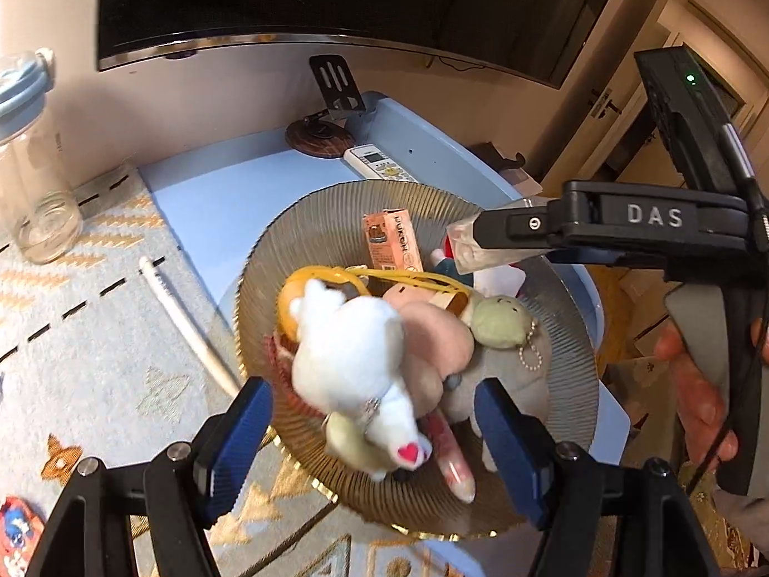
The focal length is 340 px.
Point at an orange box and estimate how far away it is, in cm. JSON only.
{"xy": [391, 241], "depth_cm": 25.5}
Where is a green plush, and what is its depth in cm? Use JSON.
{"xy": [500, 323], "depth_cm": 20.9}
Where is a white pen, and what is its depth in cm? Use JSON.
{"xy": [187, 320], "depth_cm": 22.0}
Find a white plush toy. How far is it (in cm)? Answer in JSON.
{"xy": [352, 353], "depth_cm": 15.6}
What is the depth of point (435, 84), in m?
0.554
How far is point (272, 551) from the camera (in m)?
0.156
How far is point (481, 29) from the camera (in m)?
0.346
